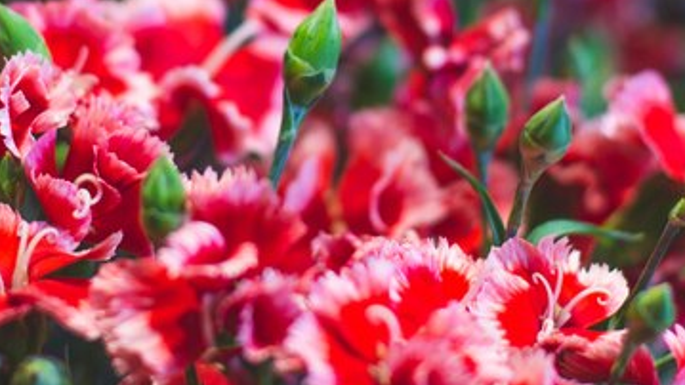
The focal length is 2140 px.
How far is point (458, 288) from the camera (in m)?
0.411
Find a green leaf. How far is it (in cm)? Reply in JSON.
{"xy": [581, 231], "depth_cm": 45.4}
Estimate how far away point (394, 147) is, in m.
0.477
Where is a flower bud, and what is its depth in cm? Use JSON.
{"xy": [313, 56], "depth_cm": 44.0}
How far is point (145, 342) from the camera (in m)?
0.395
